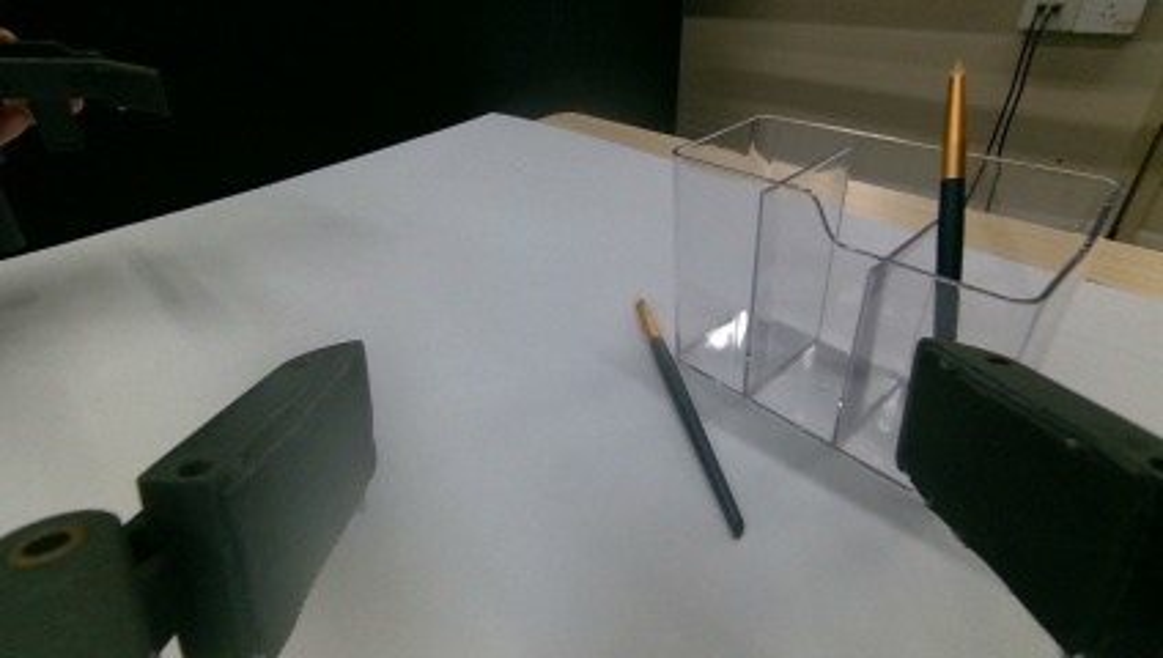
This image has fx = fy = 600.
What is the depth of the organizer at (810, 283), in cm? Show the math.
True span ~ 11.8 cm
Edge pixels: (844, 450), (903, 141)
Span in pixels = sqrt((903 - 844)**2 + (450 - 141)**2) = 315 px
Distance from the camera = focal length * true span / span in pixels = 600 * 11.8 / 315 = 22.5 cm
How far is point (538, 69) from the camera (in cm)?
107.2
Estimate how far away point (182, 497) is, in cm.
5.6
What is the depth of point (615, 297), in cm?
33.7
